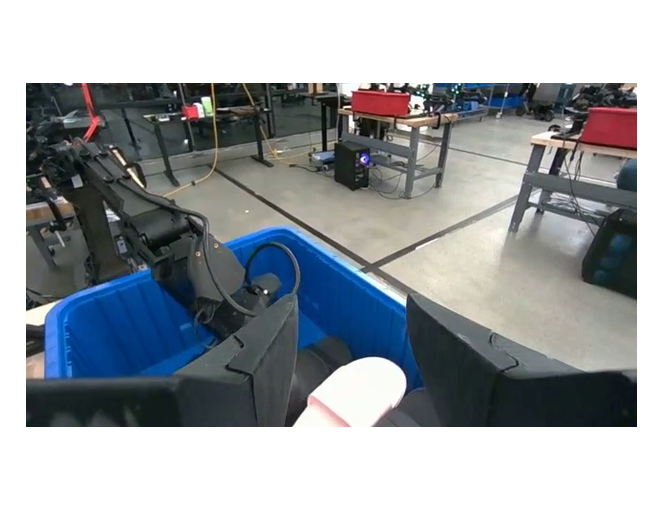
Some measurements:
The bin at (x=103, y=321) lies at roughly 0.53 m from the camera.
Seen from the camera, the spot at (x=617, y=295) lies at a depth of 2.07 m.
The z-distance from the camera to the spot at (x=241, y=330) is 0.08 m.
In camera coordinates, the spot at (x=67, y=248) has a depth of 2.55 m.
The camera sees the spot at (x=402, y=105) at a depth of 3.21 m.
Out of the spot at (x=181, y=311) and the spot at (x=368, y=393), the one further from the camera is the spot at (x=181, y=311).
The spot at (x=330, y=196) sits 3.53 m from the camera.
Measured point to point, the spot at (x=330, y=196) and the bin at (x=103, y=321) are 3.12 m apart.
